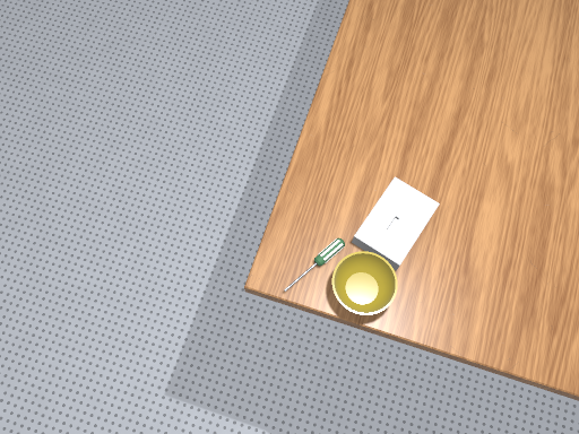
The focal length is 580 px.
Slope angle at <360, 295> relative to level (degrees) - 0°
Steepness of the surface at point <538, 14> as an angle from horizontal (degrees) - 0°
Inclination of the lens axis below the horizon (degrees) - 69°
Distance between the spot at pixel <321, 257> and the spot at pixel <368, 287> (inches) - 3 in
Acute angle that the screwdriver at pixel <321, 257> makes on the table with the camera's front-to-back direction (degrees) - 47°
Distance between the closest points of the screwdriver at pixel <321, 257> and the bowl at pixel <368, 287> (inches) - 1 in
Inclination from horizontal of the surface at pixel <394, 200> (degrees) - 0°
